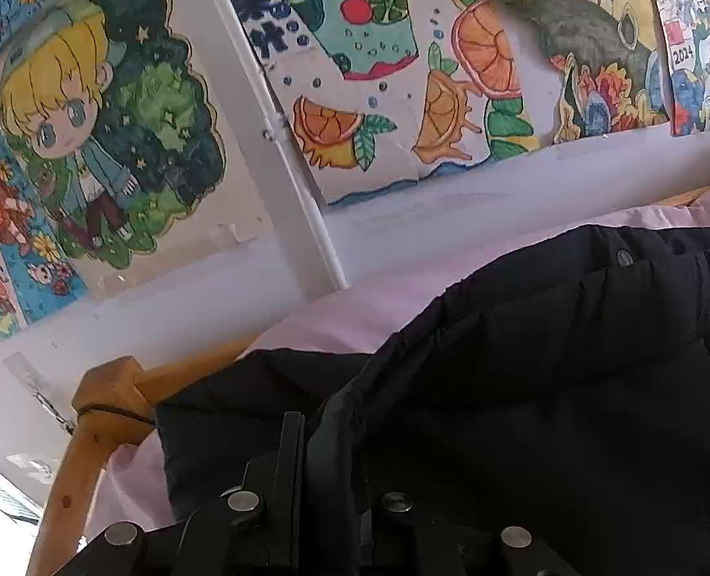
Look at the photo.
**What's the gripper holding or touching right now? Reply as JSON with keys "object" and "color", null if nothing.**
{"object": "padded garment, looks like a jacket", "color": "black"}

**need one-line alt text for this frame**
Gripper at a dark padded garment beside a wooden-framed bed with pink bedding, with colorful drawings on the wall above.

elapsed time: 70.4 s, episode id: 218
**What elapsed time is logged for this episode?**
The logged elapsed time is 70.4 s.

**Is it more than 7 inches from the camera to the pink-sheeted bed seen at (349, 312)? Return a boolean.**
true

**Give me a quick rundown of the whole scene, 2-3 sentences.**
A dark padded garment is bunched up at the gripper jaws, in front of pink fabric and a wooden frame. Colorful hand-drawn pictures are stuck on the pale wall behind, including a blond cartoon character and orange slices. A thin white pipe or conduit runs down the wall between the drawings.

